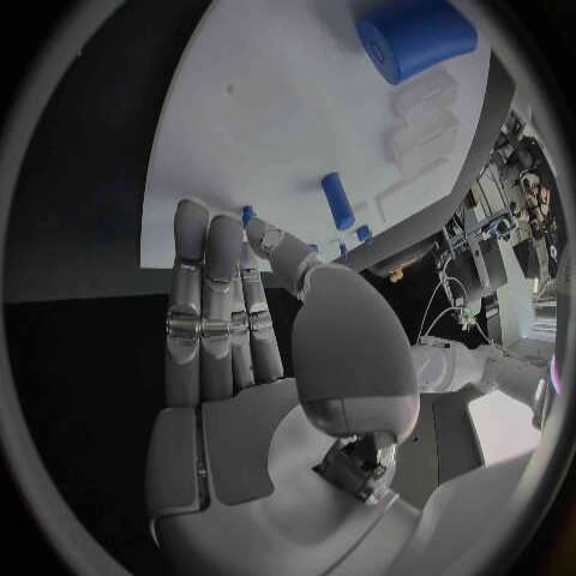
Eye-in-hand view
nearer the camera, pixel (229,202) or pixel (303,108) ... pixel (303,108)
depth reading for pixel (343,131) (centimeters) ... 9
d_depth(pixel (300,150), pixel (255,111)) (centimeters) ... 3
